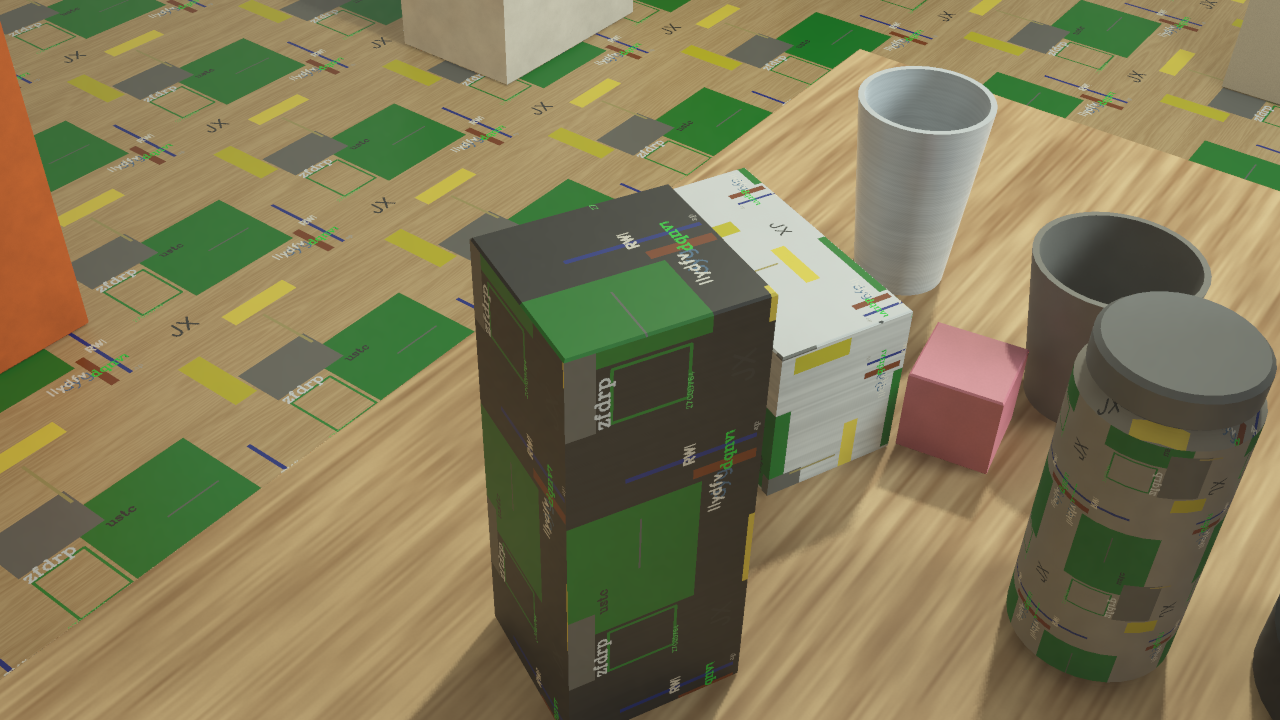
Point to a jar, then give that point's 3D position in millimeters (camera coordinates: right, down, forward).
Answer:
(1138, 482), at (165, 41, 461)

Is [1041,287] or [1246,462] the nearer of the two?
[1246,462]

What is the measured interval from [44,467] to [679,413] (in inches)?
54.58

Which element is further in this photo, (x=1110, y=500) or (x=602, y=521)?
(x=1110, y=500)

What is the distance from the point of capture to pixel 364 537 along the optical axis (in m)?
0.58

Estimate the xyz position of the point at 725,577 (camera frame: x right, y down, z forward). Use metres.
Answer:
(0.030, 0.076, 0.488)

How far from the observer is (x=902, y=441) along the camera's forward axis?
2.058ft

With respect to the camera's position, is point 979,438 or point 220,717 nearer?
point 220,717

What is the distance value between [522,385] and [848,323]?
0.19m

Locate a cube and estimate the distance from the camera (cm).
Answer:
(961, 397), 59.8 cm

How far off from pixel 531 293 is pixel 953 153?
0.31 metres

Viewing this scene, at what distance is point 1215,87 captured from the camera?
2.38 meters

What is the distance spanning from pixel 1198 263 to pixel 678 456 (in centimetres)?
30.3

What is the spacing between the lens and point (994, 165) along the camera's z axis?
2.681 feet

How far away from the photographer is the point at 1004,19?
2566 mm

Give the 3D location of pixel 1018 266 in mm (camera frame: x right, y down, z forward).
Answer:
(201, -50, 739)

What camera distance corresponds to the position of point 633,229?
43.7 centimetres

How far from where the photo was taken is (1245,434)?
17.78 inches

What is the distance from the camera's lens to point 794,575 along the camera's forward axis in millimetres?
569
